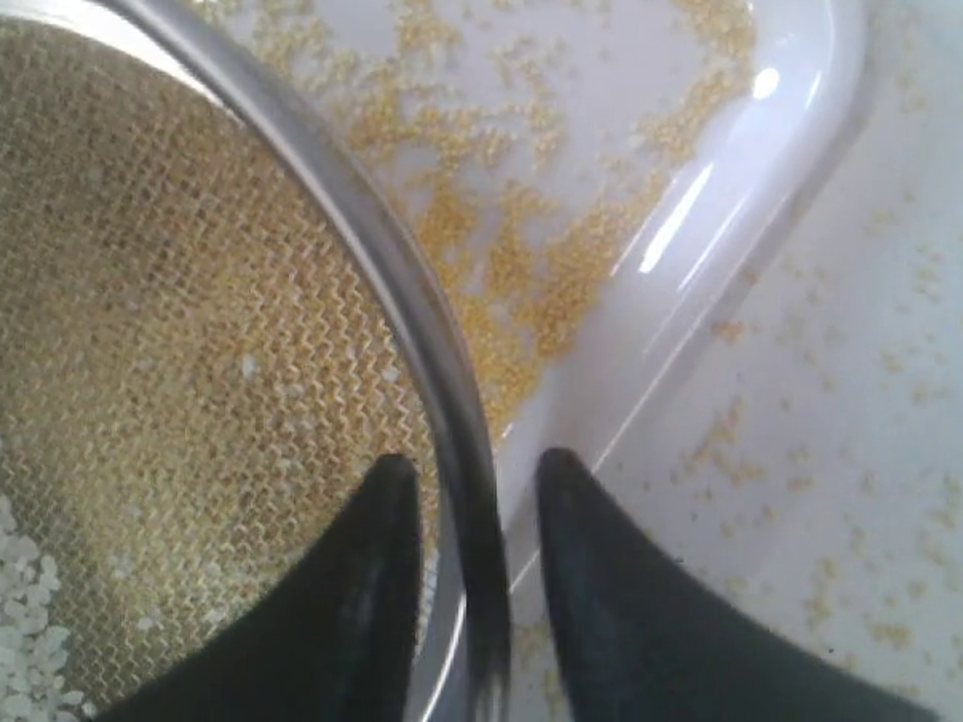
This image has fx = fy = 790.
What distance separates the tray near <749, 163> from the camera? (in cm) approximately 13.7 cm
Measure the sideways offset of the tray near <749, 163> from the jaws. (in cm) right 4.9 cm
How much should the claw move across and up or down to aim at the sieve near <352, 197>? (in cm) left 2.0 cm, then up 4.4 cm
how far do I still have to push forward to be even with the sieve near <352, 197>
(in cm) approximately 3.3 cm
